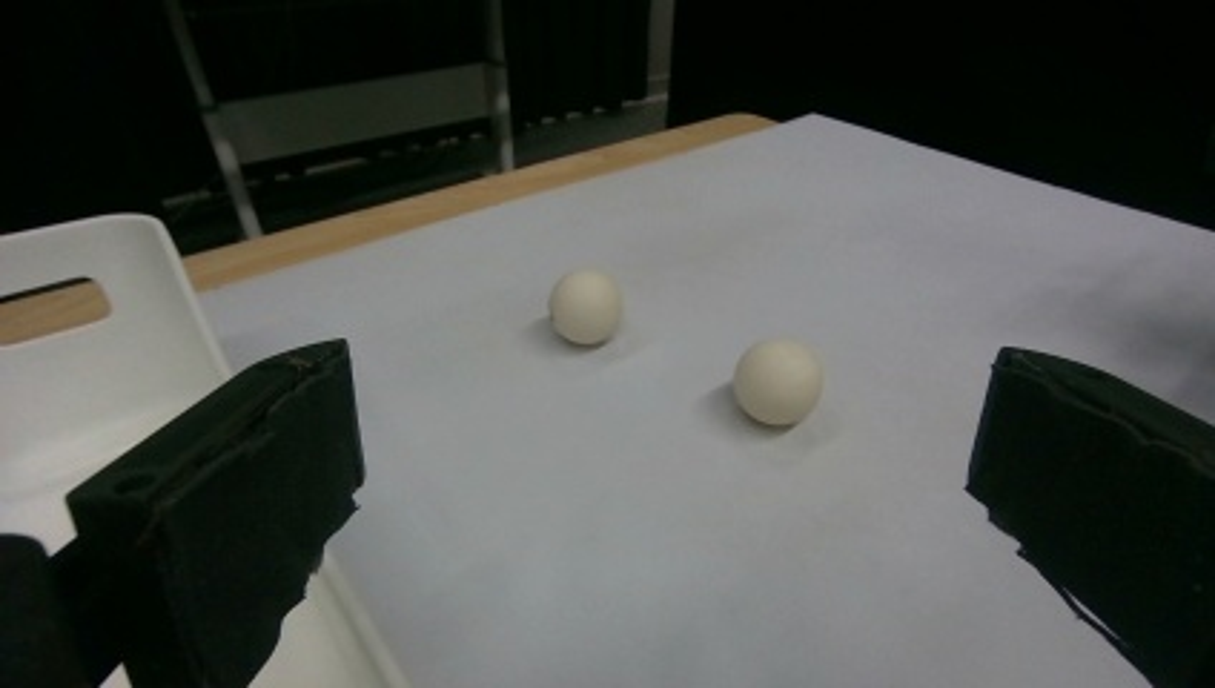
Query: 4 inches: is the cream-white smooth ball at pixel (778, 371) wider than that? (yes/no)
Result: No.
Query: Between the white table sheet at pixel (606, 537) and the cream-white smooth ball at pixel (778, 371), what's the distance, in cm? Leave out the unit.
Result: 10.4
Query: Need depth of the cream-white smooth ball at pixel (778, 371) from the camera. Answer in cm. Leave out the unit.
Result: 27.4
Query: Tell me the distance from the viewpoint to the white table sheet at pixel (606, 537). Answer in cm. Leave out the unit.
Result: 24.3
